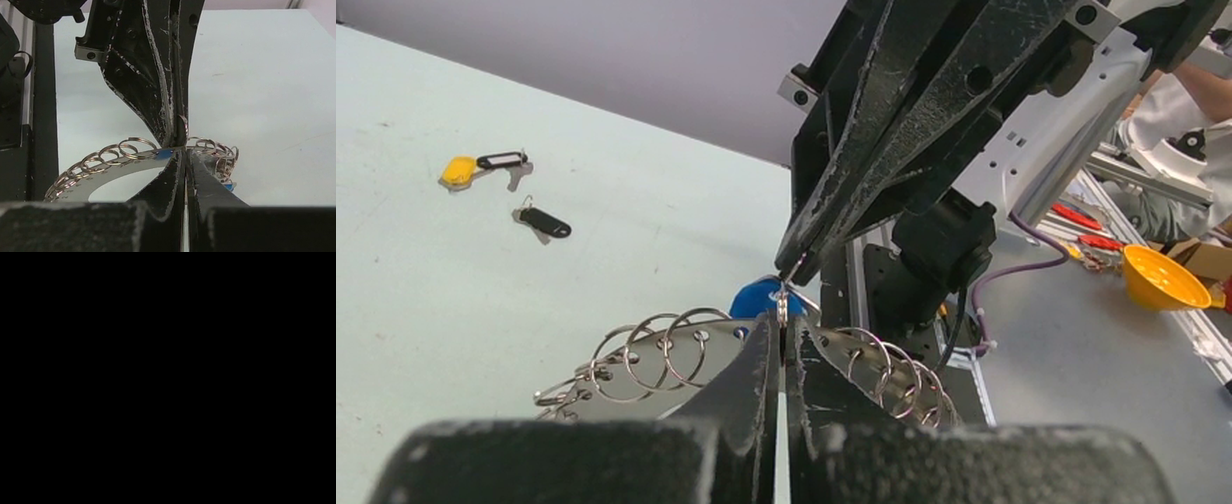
Input: For the point at [98, 124] and the point at [27, 38], whose distance to the camera is larger?
Output: The point at [27, 38], I'd say.
Input: Camera-to-point at [216, 133] range (mm)?
Output: 482 mm or so.
Input: Depth to the point at [194, 83], please. Report lengths in mm.
Output: Around 551 mm.
Input: Would you say the point at [210, 46] lies more than 400 mm from where the camera is? True or false?
Output: True.
Input: Give me the range from the camera to the point at [192, 187]. Report lengths in mm.
Output: It's roughly 92 mm from the lens.
Input: Could you estimate how far the point at [13, 143] is from the camera (mm)?
Output: I'd say 422 mm.
